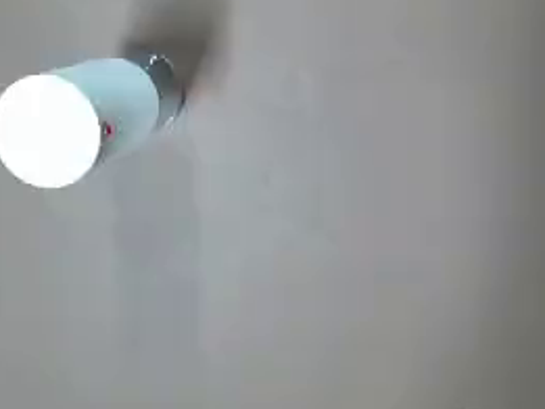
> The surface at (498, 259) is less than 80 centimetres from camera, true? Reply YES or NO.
YES
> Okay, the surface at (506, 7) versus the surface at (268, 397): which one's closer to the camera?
the surface at (506, 7)
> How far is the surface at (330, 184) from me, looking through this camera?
58.6 centimetres
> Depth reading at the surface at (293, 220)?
59.6 centimetres
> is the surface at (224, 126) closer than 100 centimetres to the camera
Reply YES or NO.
YES
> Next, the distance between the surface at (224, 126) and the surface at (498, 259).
21.9 centimetres
